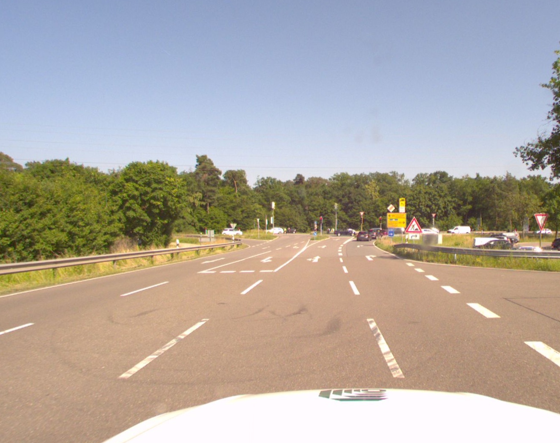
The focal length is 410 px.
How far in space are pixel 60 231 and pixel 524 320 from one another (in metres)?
31.0

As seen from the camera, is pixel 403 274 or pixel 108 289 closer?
pixel 108 289

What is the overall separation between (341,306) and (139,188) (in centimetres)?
3776

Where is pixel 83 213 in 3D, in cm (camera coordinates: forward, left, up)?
(3204, 1351, 51)

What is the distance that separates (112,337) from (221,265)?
14.7 metres

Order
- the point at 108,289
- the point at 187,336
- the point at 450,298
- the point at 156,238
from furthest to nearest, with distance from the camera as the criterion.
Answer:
the point at 156,238 > the point at 108,289 > the point at 450,298 > the point at 187,336

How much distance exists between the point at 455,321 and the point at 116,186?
42.1 metres

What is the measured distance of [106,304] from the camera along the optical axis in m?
10.0

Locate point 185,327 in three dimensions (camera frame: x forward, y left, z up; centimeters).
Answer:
(718, 150, -176)

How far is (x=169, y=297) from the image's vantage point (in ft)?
34.9

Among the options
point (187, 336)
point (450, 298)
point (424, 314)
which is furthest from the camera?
point (450, 298)

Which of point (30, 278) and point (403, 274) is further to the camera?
point (30, 278)

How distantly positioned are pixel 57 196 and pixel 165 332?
28447mm

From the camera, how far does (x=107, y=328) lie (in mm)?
7293

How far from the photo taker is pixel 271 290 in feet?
37.0

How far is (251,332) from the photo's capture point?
6494mm

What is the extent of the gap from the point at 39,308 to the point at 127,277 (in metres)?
6.72

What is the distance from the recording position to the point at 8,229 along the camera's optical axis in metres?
26.3

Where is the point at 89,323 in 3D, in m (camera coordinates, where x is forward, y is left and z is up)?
(7.91, 3.26, -1.78)

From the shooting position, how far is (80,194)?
3424cm

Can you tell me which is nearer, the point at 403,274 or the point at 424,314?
the point at 424,314

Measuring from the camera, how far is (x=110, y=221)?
36.6m

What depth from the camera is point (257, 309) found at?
8449 millimetres
